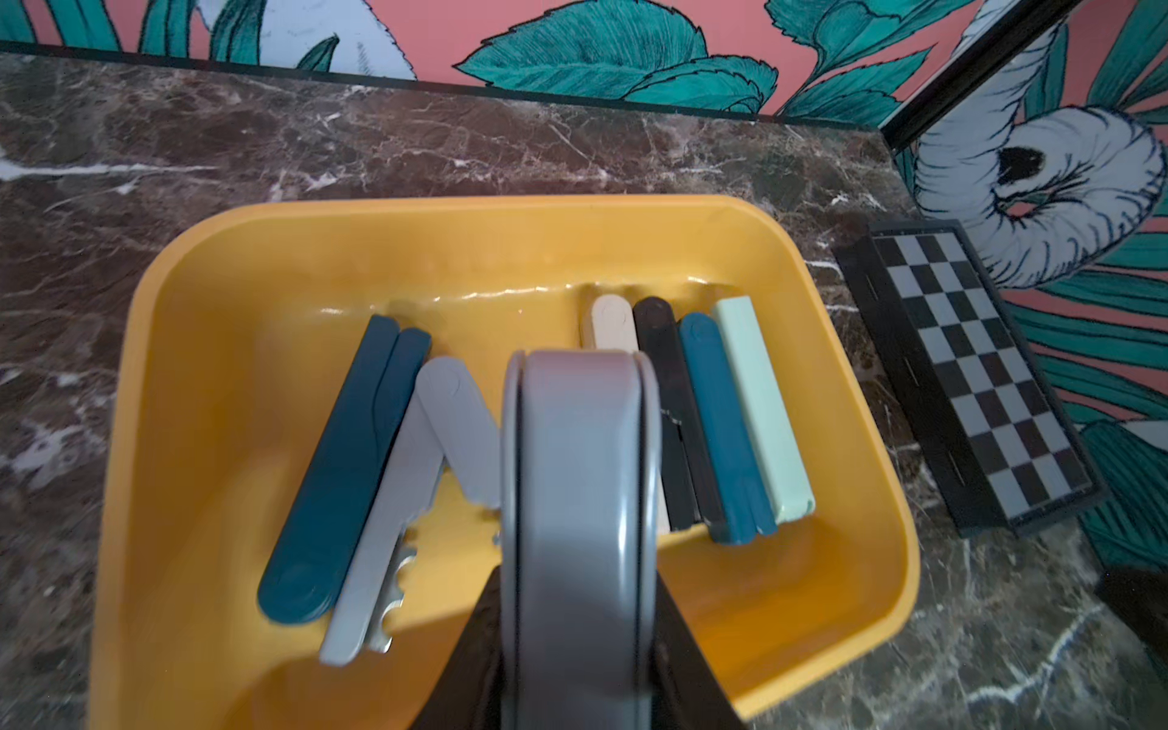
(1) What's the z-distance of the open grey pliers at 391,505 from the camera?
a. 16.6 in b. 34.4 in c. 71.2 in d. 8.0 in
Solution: d
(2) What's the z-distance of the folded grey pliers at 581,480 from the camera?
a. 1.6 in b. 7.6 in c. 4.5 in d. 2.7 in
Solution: d
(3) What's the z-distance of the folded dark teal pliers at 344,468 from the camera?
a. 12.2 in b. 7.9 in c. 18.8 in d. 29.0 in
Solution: b
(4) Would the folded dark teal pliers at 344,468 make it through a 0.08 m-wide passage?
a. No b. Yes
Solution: b
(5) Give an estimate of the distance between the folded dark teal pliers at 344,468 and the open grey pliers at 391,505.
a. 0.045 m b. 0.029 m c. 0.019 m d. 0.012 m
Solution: b
